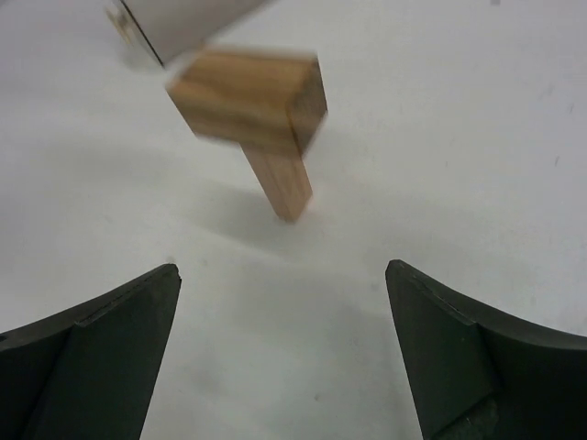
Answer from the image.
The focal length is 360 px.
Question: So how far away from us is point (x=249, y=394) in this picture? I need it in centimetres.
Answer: 18cm.

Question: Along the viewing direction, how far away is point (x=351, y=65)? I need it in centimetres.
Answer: Roughly 29cm.

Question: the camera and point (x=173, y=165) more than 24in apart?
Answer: nope

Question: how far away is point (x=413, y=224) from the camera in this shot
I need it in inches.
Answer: Around 8in.

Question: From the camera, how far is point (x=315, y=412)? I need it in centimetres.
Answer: Estimated at 17cm.

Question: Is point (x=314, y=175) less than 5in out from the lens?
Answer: nope

